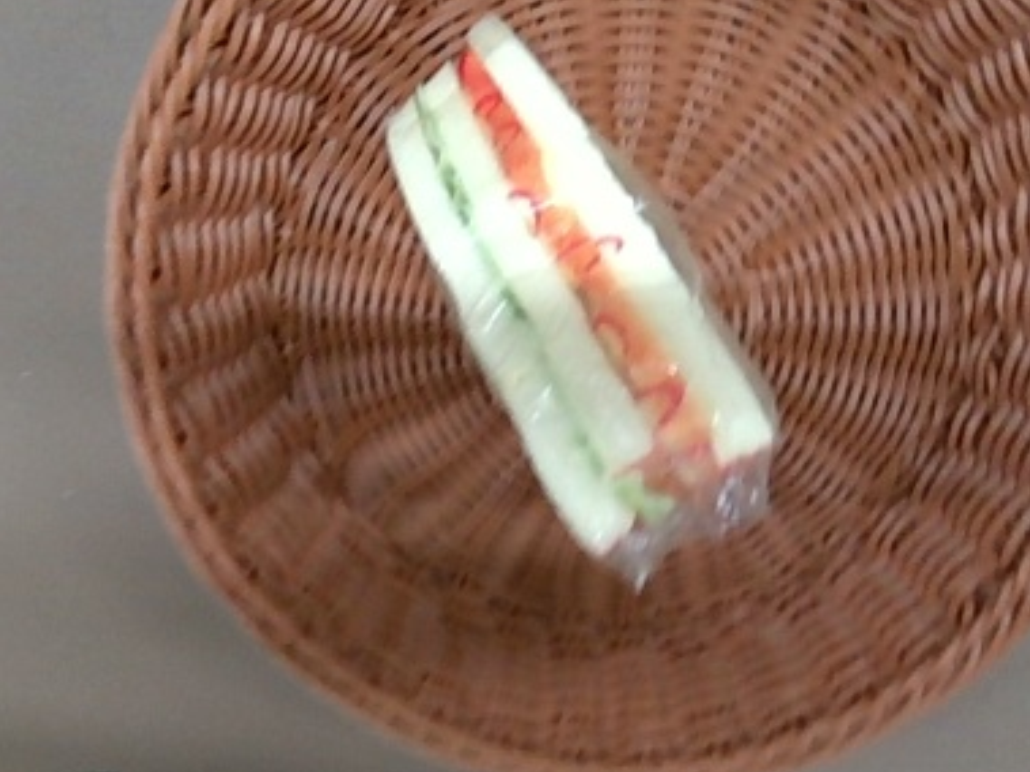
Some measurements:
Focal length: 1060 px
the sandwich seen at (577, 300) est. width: 55 millimetres
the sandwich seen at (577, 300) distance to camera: 239 millimetres
